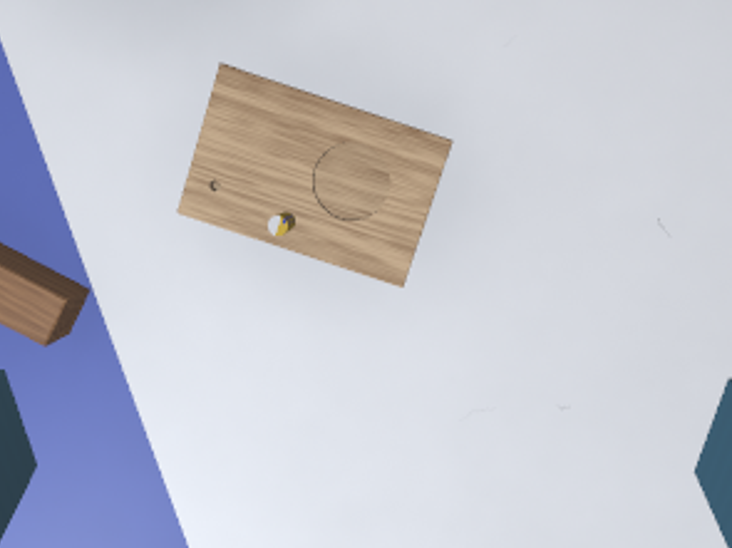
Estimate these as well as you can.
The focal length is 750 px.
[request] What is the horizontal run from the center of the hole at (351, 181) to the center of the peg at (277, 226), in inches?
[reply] 1.1
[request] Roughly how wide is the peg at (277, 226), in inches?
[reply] 0.3
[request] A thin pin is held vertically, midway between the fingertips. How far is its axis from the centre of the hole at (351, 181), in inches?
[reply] 1.3
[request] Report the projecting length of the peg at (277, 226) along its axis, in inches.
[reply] 0.7
